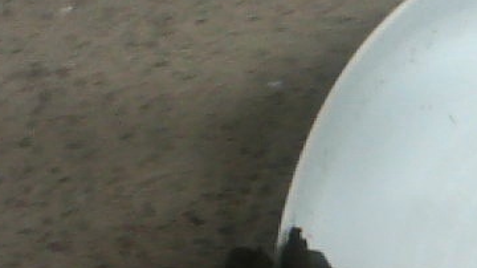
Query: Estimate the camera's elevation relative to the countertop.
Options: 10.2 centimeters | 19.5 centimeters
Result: 19.5 centimeters
